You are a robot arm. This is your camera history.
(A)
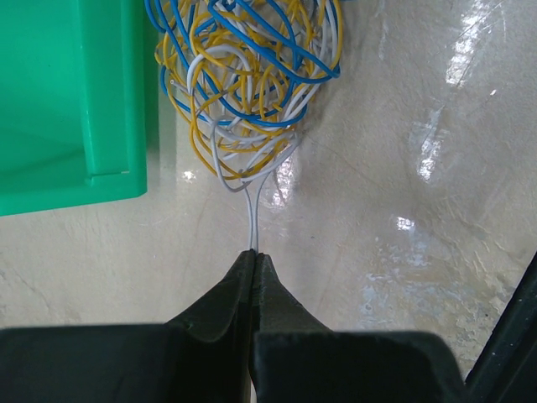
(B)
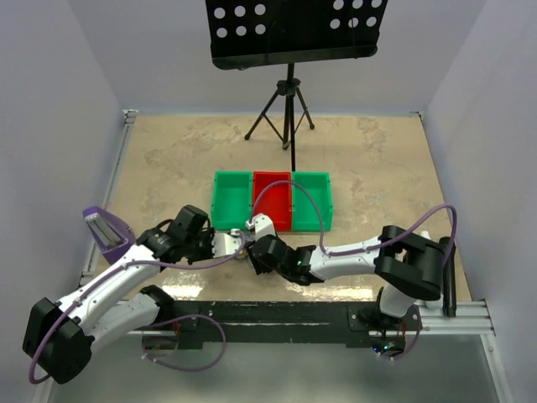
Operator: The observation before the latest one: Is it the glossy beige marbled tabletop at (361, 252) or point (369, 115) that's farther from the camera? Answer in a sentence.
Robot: Between point (369, 115) and the glossy beige marbled tabletop at (361, 252), the one that lies farther from the camera is the glossy beige marbled tabletop at (361, 252).
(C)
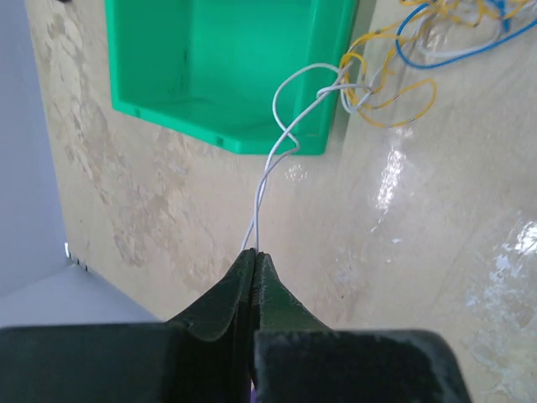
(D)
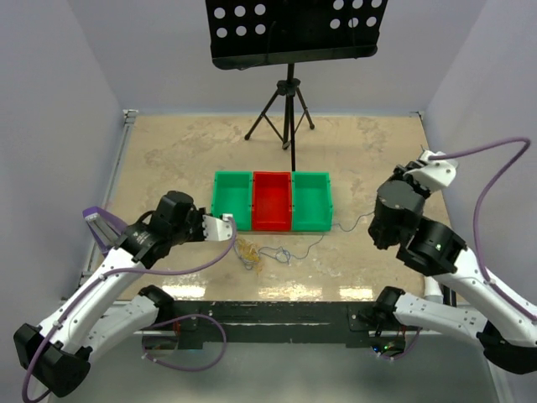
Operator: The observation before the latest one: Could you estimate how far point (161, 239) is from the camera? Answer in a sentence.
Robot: Point (161, 239) sits 0.439 meters from the camera.
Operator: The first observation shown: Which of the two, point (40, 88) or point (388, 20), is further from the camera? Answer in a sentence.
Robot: As for point (40, 88) and point (388, 20), the farther away is point (40, 88).
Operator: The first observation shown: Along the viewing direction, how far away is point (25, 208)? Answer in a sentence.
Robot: Measured from the camera, point (25, 208) is 0.150 meters away.
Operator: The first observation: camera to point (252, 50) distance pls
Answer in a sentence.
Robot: Along the camera's viewing axis, point (252, 50) is 0.138 meters out.
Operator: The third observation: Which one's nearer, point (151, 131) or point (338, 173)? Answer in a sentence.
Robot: In the comparison between point (151, 131) and point (338, 173), the closer to the camera is point (338, 173).
